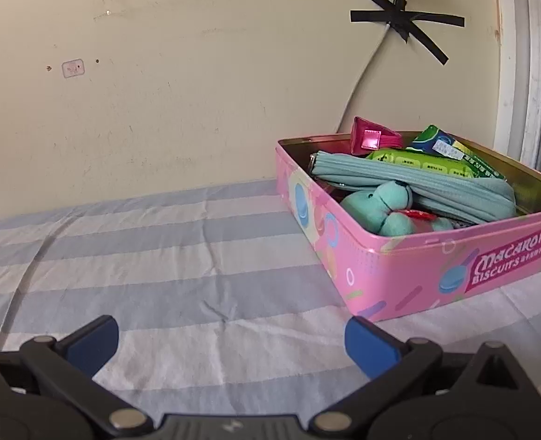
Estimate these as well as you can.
Query: Which is farther away in this picture, the spot at pixel (290, 391) or the spot at pixel (426, 57)?
Result: the spot at pixel (426, 57)
Query: i need the depth for the spot at pixel (320, 206)
No need to be exact.
Result: about 0.31 m
Query: the depth at the spot at pixel (355, 148)? No need to be exact.
Result: about 0.43 m
Query: From where this photo was taken, how far away is the spot at pixel (225, 303)? No need to be exact.
Result: about 0.28 m
